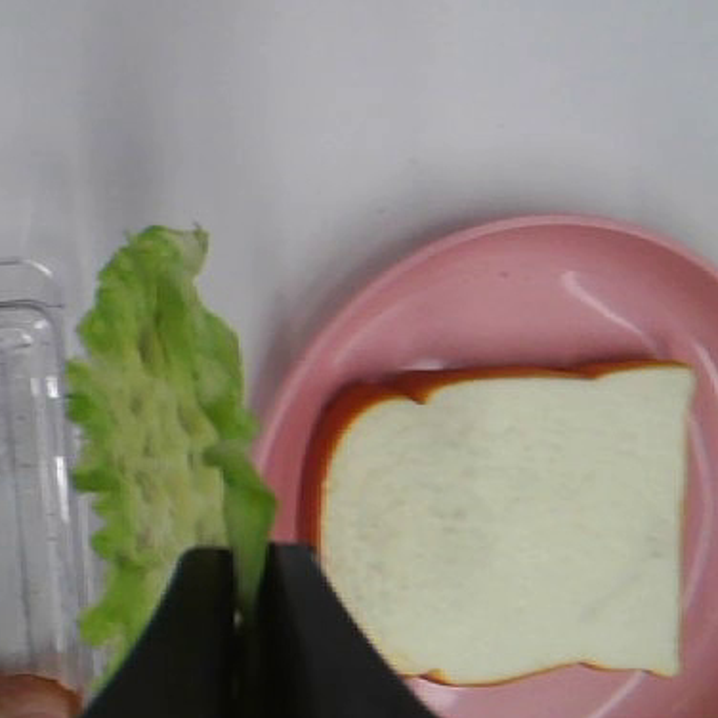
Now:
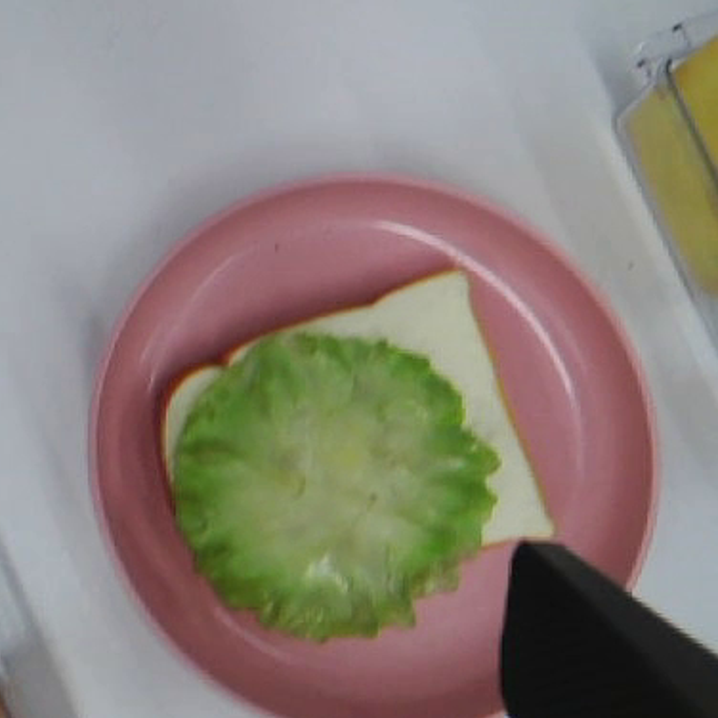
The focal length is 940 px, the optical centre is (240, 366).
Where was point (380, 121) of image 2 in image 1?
[639, 168]
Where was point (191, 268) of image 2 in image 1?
[413, 277]
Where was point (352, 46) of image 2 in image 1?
[637, 73]
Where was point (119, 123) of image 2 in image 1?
[370, 76]
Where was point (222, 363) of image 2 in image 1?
[417, 397]
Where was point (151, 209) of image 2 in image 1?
[375, 188]
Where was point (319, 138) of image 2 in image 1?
[572, 166]
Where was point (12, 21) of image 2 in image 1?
out of view
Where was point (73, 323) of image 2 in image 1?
[254, 294]
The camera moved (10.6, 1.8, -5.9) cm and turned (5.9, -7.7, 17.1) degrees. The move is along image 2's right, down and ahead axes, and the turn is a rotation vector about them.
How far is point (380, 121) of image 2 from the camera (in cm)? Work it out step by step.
Same point in image 1: (639, 168)
Lens distortion: small
Without the rotation = (639, 168) rotated by (-5.9, 7.7, -17.1) degrees = (718, 125)
Parallax in x = 718 - 380 = 338 px
Pixels from centre = 718 - 240 = 478 px
Depth = (focal length * move right - pixels from centre * move ahead) / parallax = (940 * 10.6 - 478 * (-5.9)) / 338 = (9964 - (-2820.2)) / 338 = 12784.2 / 338 = 37.8 cm
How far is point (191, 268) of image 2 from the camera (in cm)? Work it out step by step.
Same point in image 1: (413, 277)
Lens distortion: small
Without the rotation = (413, 277) rotated by (-5.9, 7.7, -17.1) degrees = (523, 304)
Parallax in x = 523 - 191 = 332 px
Pixels from centre = 523 - 240 = 283 px
Depth = (focal length * move right - pixels from centre * move ahead) / parallax = (940 * 10.6 - 283 * (-5.9)) / 332 = (9964 - (-1669.7)) / 332 = 11633.7 / 332 = 35.0 cm
